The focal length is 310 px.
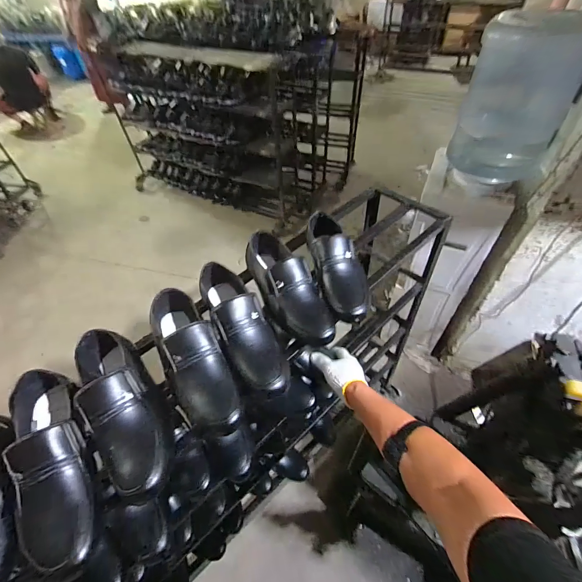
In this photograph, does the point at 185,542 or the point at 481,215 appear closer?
the point at 185,542

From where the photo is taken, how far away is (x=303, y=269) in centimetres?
58.2

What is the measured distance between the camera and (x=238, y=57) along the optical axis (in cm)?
198.0

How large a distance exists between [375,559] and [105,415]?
1.222 metres

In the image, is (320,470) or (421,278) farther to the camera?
(320,470)

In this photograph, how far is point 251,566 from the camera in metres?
1.174

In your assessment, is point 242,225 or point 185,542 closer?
point 185,542

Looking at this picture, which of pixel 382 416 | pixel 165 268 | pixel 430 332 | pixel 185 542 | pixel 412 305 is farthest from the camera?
pixel 165 268

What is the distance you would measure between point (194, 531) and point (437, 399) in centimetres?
129.1

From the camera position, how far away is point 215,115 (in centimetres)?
216.1

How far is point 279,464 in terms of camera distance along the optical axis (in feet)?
3.191

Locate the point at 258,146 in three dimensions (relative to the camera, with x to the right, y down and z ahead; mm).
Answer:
(-213, -952, 2064)

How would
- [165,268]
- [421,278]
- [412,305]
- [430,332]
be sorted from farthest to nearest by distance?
1. [165,268]
2. [430,332]
3. [412,305]
4. [421,278]

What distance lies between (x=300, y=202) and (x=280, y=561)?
213.9 centimetres

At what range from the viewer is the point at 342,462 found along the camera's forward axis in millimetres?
1250

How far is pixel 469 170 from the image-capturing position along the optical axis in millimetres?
1029

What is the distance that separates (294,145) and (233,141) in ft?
1.607

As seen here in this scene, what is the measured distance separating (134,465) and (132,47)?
9.123 ft

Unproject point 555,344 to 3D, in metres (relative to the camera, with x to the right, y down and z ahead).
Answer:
(0.457, 0.092, 0.541)

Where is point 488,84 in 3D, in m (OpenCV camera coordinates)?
(0.724, -0.759, 1.151)

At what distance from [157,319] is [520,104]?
128.9 cm

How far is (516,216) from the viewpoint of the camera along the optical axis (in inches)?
42.66

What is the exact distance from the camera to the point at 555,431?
2.079 feet
